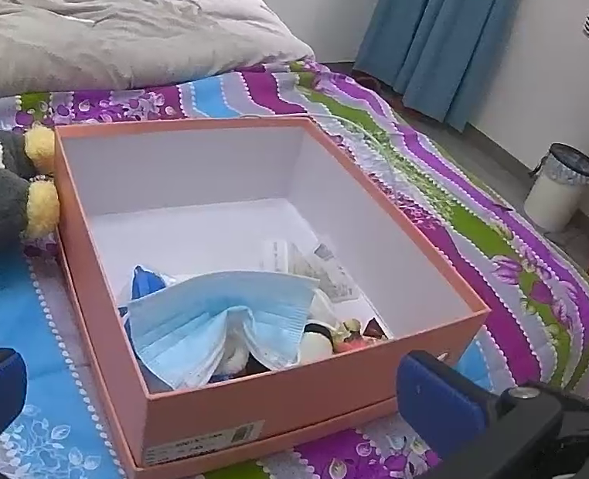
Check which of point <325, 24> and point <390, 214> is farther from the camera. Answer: point <325, 24>
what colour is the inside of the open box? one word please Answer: white
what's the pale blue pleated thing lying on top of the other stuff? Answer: it's a disposable face mask.
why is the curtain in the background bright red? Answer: the curtain isn't red, it's blue.
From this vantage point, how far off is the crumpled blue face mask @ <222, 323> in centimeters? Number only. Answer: 45.8
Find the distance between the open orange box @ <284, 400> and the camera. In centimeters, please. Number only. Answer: 40.6
